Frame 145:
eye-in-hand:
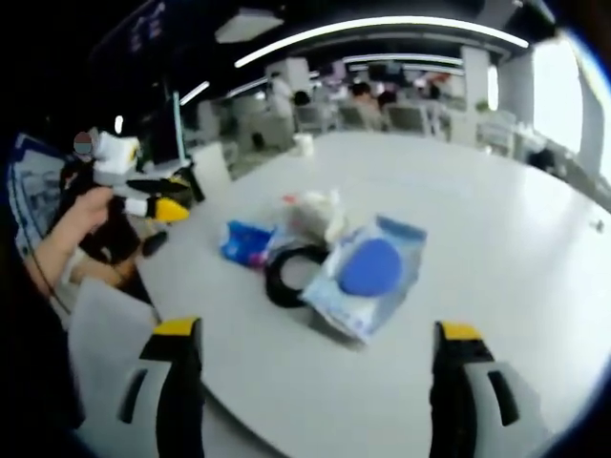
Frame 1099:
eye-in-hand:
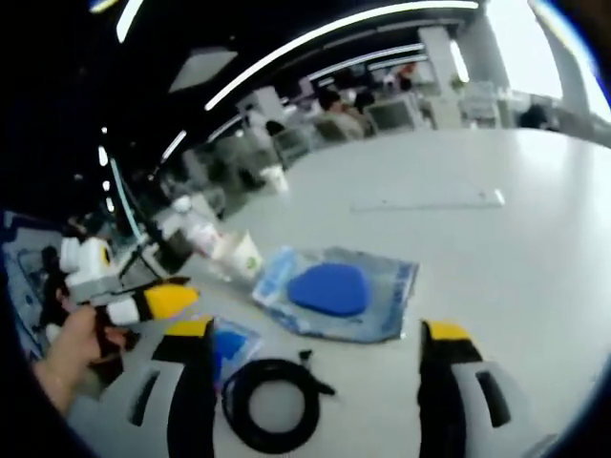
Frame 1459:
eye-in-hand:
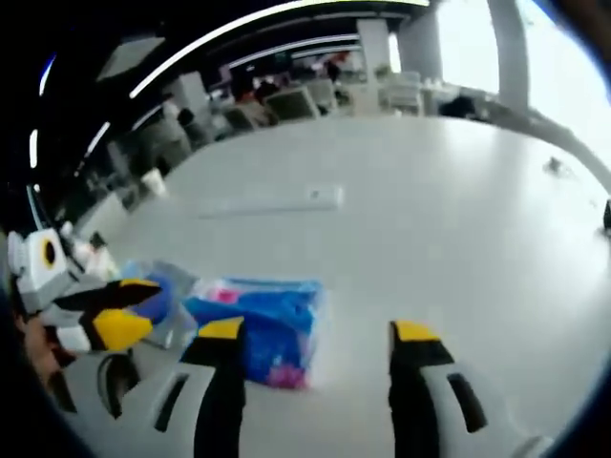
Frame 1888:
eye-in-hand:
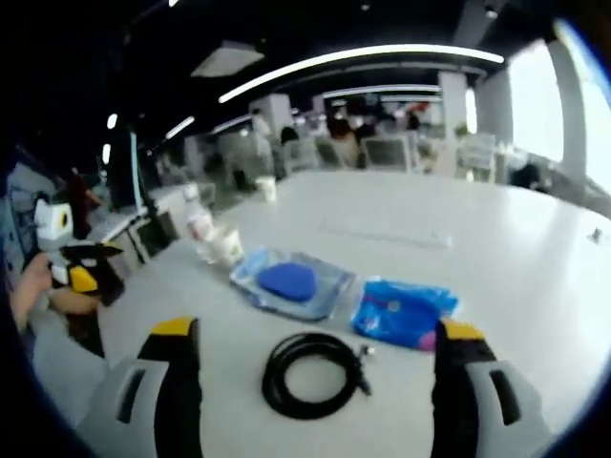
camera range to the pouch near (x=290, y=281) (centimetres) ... 32.3
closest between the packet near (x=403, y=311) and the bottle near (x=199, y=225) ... packet
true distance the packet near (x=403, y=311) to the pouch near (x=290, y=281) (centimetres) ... 18.1
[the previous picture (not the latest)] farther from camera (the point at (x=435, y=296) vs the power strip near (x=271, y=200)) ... power strip near (x=271, y=200)
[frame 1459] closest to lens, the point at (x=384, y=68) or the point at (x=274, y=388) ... point at (x=274, y=388)
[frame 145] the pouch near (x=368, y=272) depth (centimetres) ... 26.4
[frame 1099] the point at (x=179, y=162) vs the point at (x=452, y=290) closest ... point at (x=452, y=290)
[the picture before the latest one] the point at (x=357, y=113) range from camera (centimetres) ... 237.0
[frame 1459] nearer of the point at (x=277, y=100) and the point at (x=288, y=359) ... point at (x=288, y=359)
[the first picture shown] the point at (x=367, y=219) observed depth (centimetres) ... 38.9
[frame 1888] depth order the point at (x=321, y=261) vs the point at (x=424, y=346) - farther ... point at (x=321, y=261)
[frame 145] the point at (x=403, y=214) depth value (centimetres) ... 38.6
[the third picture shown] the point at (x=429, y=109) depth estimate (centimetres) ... 208.3
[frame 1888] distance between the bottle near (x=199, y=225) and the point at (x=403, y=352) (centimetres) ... 42.3
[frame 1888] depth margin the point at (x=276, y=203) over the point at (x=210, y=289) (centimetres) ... 36.3
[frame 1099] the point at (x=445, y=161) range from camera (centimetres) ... 41.3
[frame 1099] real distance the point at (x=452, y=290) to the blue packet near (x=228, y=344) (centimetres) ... 26.6
